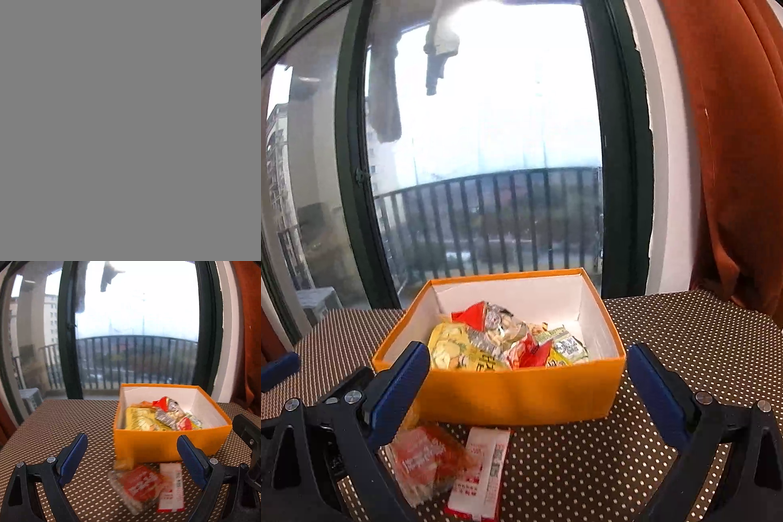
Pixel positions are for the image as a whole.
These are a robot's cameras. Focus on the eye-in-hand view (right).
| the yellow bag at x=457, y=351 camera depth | 320 mm |
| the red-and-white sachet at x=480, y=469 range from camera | 205 mm |
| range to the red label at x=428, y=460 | 196 mm |
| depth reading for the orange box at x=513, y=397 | 243 mm |
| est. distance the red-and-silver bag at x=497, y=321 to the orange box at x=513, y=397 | 110 mm |
